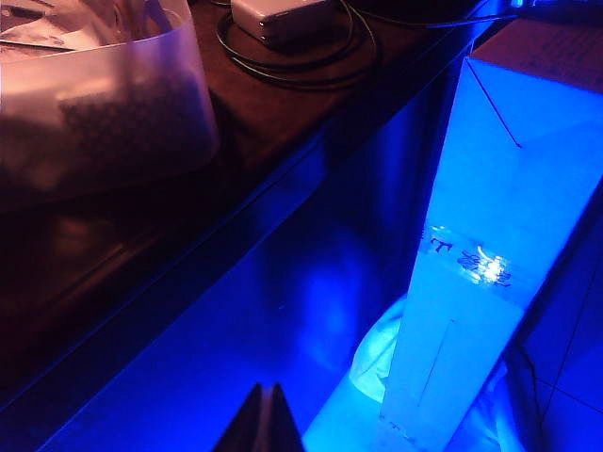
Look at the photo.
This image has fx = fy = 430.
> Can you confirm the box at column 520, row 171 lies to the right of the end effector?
yes
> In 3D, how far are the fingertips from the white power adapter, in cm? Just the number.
37.8
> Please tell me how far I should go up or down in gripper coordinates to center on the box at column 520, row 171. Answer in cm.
down 5.7
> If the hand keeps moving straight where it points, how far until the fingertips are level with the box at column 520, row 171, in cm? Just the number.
24.6
